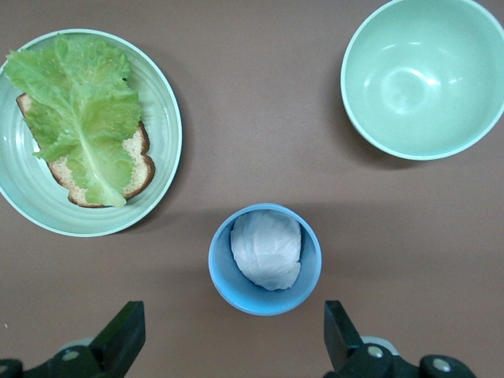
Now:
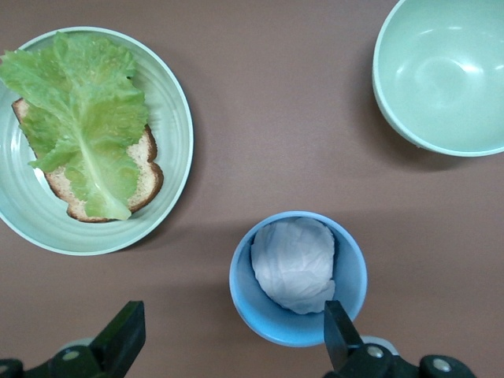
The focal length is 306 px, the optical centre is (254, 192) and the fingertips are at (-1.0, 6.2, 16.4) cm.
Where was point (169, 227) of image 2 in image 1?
[160, 213]
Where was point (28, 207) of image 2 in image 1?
[32, 192]
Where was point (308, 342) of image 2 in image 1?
[273, 311]
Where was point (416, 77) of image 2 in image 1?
[383, 84]
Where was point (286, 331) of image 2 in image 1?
[256, 303]
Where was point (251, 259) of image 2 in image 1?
[230, 243]
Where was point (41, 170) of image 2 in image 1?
[44, 160]
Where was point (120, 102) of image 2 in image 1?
[116, 101]
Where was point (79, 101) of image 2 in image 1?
[78, 99]
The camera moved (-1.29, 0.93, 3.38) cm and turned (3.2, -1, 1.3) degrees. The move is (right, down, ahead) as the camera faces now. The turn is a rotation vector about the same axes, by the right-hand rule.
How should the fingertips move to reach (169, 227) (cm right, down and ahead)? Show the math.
In image 1: (160, 213)
Lens distortion: small
With the camera's turn undone = (160, 213) rotated by (-3.2, 1, -1.3) degrees = (166, 232)
Disparity in y = 232 - 227 = 5 px, too small to triangulate
Estimated depth: about 28.5 cm
Right of the camera = (x - centre x) * depth / focal length = (169 - 254) * 28.5 / 306 = -7.9 cm
Down from the camera = (y - centre y) * depth / focal length = (227 - 192) * 28.5 / 306 = 3.3 cm
Offset = (right, down, depth) - fingertips = (-7.9, 3.3, 28.5) - (-1.0, 6.2, 16.4) = (-6.9, -2.9, 12.1) cm
If I closed now, would that point be between the fingertips? no
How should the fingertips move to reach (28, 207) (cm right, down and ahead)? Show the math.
In image 1: (32, 192)
Lens distortion: small, but the shift is too small to rely on once the turn is undone
Estimated depth: about 27.8 cm
Right of the camera: about -20.8 cm
Down from the camera: about 1.4 cm
Offset = (right, down, depth) - fingertips = (-20.8, 1.4, 27.8) - (-1.0, 6.2, 16.4) = (-19.8, -4.8, 11.4) cm
If I closed now, would that point be between the fingertips? no
